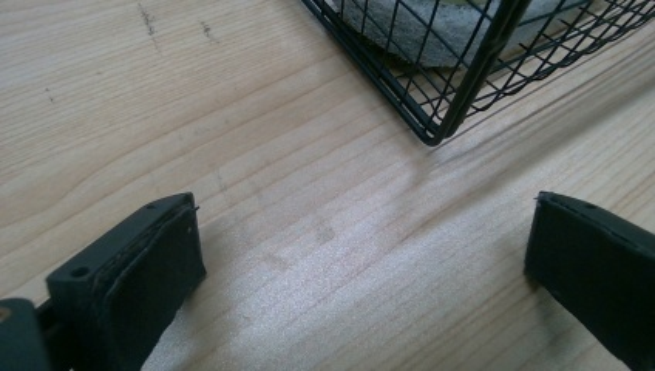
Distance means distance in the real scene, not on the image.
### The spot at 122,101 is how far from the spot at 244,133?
Roughly 2.0 inches in a straight line.

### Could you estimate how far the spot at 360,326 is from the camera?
The spot at 360,326 sits about 3.6 inches away.

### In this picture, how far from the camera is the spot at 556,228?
Estimated at 3.0 inches.

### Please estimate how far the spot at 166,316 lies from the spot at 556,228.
approx 3.5 inches

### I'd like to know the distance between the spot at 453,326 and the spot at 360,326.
Somewhere around 1.0 inches.

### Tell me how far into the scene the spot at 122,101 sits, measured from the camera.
Roughly 5.0 inches.

